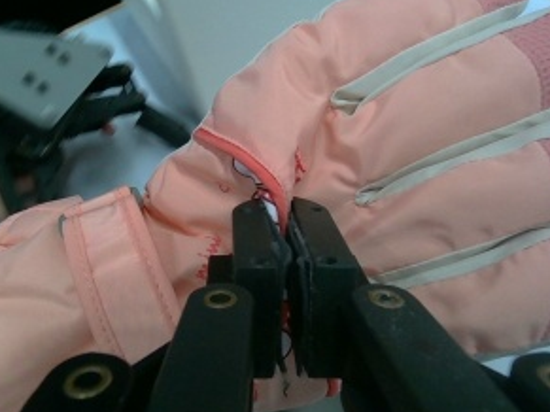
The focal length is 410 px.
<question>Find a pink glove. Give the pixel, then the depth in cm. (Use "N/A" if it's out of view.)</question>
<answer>x=369, y=161, 13.7 centimeters</answer>
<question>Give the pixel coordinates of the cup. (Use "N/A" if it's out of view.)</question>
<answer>N/A</answer>
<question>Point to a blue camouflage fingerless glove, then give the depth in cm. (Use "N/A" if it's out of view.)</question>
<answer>N/A</answer>
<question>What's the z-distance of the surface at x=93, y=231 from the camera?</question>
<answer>11.8 centimeters.</answer>
